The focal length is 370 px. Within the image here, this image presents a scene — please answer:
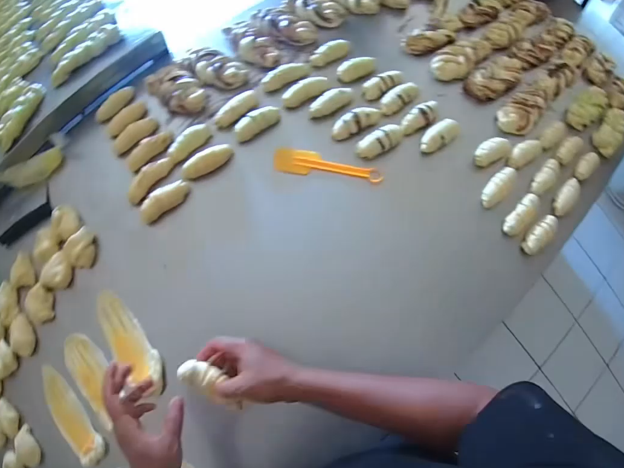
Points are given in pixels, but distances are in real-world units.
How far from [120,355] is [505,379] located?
1.454m

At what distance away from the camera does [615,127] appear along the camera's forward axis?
0.639 meters

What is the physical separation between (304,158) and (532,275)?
477mm

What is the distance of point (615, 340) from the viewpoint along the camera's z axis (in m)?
1.272

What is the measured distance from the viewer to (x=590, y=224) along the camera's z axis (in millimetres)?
1441

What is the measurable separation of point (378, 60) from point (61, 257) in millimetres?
790

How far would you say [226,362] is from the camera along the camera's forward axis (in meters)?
0.485

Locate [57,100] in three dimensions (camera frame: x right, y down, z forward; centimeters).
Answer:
(-57.6, -31.4, 65.3)

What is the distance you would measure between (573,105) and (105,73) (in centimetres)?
108.4

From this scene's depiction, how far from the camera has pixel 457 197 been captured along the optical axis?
0.632m

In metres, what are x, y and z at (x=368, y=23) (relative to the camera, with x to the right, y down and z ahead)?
(0.132, -0.541, 0.829)

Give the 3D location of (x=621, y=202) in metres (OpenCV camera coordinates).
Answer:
(1.547, -0.201, 1.383)

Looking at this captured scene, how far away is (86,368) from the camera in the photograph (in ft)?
1.754

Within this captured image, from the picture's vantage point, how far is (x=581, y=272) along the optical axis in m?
1.384

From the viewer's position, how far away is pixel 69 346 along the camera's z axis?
1.803ft

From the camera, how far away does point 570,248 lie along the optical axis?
4.674 feet
